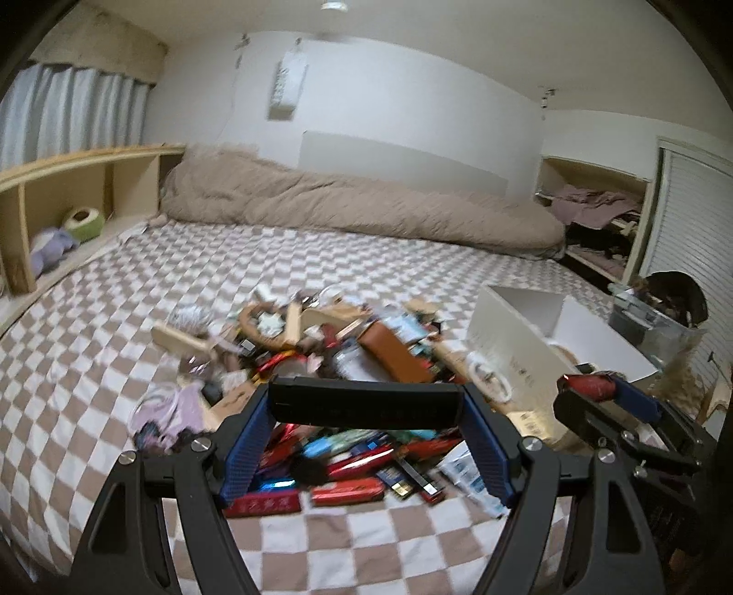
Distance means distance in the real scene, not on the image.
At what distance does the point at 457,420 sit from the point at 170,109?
5.123ft

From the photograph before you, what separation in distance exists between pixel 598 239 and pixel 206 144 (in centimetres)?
202.9

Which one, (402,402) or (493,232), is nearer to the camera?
(402,402)

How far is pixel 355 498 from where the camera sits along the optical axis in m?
0.227

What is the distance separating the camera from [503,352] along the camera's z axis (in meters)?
0.413

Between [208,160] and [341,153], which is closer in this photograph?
[208,160]

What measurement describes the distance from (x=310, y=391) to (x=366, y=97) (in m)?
1.408

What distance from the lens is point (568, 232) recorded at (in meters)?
1.245

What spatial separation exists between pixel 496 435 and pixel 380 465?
0.752 feet

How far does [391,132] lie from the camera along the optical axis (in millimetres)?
1137

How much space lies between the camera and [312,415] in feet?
0.346

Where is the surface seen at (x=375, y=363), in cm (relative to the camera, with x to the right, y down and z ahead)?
(1.5, 6.0, 34.0)

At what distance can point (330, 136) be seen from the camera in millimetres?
1122

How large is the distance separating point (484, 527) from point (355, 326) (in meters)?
0.313

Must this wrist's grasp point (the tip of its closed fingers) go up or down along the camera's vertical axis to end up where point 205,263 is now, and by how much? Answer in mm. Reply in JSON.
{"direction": "up", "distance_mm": 164}

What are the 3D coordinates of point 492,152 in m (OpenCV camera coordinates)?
(0.699, -0.872, 1.224)

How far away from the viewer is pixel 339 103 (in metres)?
1.047

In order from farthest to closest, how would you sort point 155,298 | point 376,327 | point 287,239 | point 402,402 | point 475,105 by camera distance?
point 475,105
point 287,239
point 155,298
point 376,327
point 402,402

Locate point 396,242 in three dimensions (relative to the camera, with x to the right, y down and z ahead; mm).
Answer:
(127, -275, 1057)

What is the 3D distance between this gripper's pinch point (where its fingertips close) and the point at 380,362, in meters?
0.208

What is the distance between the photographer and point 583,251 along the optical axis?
45.66 inches

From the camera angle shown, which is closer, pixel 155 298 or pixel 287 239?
pixel 155 298

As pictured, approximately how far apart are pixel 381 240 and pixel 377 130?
59.1 centimetres

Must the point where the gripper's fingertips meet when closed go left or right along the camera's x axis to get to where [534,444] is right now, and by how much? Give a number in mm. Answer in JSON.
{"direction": "right", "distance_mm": 52}

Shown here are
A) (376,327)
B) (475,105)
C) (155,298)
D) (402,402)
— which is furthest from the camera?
(475,105)

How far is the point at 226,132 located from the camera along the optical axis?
1.049 metres

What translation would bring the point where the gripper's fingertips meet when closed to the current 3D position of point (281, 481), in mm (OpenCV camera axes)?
(-79, 129, 101)
